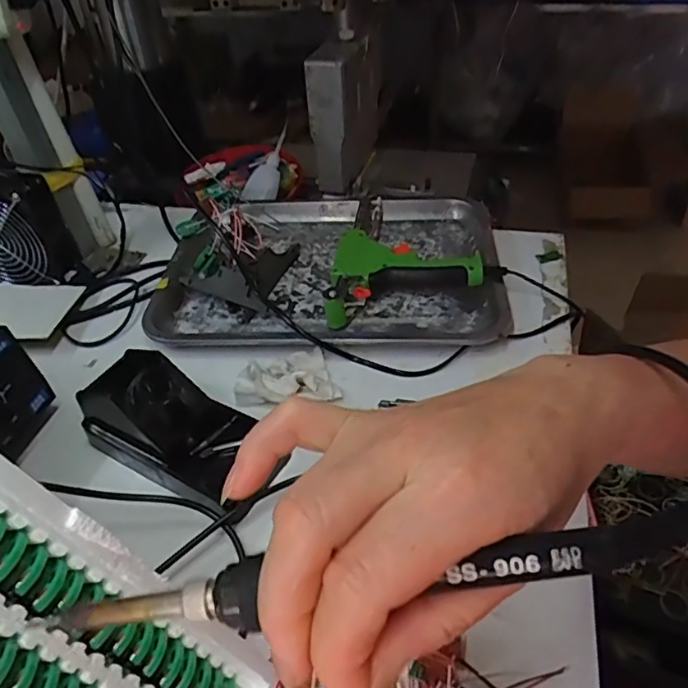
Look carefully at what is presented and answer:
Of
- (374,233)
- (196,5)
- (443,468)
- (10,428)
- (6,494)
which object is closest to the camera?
(443,468)

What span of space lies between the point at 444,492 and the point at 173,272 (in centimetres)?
50.2

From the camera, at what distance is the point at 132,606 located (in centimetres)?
18.4

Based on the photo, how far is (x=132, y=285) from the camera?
61.7 cm

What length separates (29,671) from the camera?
0.22 meters

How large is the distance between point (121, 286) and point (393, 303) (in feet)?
0.96

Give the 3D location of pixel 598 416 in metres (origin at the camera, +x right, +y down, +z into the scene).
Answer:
(0.094, 0.027, 0.210)

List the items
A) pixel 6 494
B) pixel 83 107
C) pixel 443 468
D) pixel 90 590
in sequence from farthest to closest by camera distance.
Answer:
pixel 83 107, pixel 90 590, pixel 6 494, pixel 443 468

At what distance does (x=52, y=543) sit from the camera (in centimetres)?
23.7

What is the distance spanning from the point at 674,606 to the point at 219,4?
2.21 m

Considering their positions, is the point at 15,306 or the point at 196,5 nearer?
the point at 15,306

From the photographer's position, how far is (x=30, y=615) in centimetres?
22.4

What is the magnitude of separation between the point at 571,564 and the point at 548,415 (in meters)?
0.05

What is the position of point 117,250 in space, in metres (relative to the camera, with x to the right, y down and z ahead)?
(-0.264, -0.109, 0.667)

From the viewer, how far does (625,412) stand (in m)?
0.22

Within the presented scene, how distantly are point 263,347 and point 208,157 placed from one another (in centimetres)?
43.3

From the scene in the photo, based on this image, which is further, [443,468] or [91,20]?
[91,20]

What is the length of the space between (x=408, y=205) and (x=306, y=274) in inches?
6.08

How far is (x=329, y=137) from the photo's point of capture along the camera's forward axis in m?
0.70

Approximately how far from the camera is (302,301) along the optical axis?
58.4 cm

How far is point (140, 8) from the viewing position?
28.87 inches

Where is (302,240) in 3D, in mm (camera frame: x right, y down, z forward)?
(-48, -120, 663)

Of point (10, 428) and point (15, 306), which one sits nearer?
point (10, 428)
